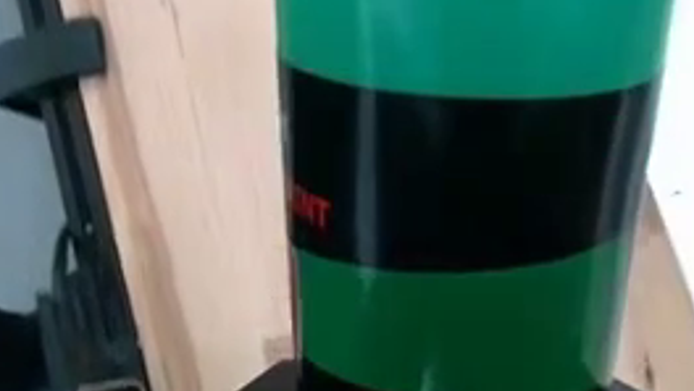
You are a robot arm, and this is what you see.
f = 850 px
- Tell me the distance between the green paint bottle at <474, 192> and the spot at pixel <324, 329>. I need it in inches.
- About 0.8 in, straight-line.
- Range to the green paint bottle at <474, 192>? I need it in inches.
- It's roughly 2.6 in from the lens.
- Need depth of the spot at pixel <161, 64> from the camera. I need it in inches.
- Its depth is about 14.8 in.
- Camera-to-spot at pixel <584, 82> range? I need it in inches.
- The spot at pixel <584, 82> sits about 2.5 in away.
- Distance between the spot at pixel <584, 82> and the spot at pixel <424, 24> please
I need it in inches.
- 0.5 in
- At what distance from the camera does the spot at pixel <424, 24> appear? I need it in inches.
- The camera is 2.4 in from the spot at pixel <424, 24>.
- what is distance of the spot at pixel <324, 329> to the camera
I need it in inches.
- 3.0 in from the camera.
